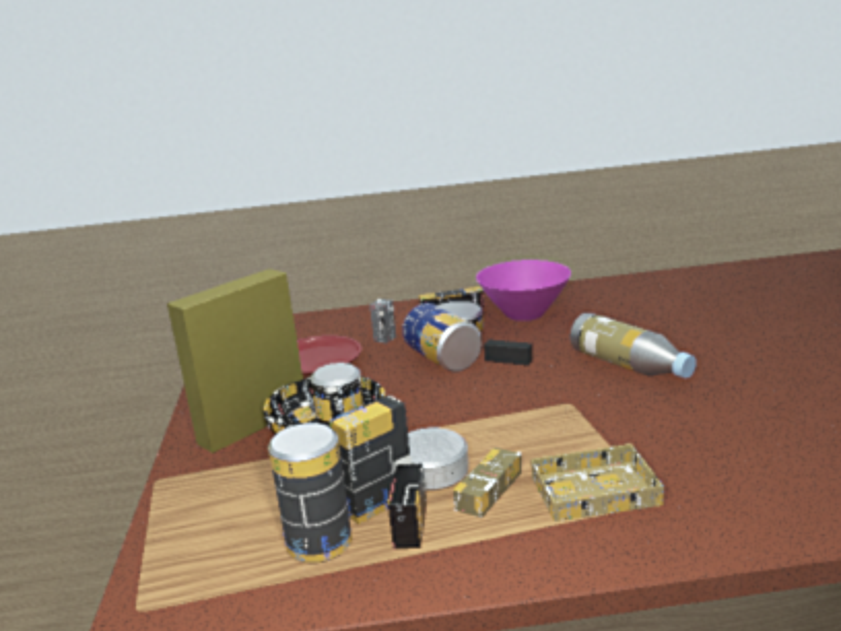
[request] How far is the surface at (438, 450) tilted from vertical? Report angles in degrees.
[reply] around 89°
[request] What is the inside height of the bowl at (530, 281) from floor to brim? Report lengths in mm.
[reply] around 66 mm
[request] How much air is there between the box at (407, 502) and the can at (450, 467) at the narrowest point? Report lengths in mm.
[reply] around 23 mm
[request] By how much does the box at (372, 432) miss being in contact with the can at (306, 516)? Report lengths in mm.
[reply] around 14 mm
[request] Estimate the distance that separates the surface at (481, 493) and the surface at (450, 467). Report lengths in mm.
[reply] around 62 mm
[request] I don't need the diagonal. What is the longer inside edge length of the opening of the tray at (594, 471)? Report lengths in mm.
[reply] around 110 mm
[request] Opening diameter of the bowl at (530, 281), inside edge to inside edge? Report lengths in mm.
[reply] around 148 mm
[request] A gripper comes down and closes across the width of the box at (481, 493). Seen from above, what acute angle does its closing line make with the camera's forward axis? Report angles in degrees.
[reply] around 58°
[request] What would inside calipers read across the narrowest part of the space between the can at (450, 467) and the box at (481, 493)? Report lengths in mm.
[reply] around 19 mm
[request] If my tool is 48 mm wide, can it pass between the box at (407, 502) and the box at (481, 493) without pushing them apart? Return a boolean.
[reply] false
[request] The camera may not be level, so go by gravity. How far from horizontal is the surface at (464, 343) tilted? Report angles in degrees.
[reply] around 90°
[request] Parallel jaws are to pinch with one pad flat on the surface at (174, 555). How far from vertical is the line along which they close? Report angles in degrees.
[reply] around 0°
